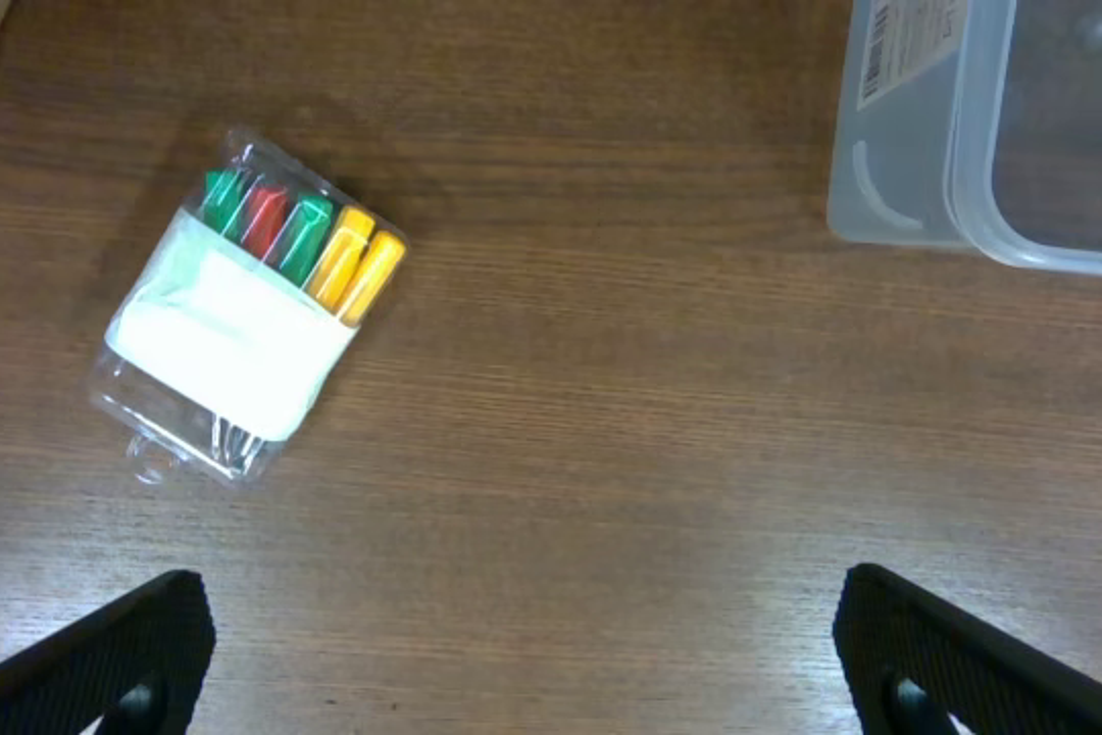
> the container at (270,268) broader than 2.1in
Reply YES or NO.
YES
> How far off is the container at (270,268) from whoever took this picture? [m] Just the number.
0.22
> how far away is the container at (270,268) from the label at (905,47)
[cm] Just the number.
21
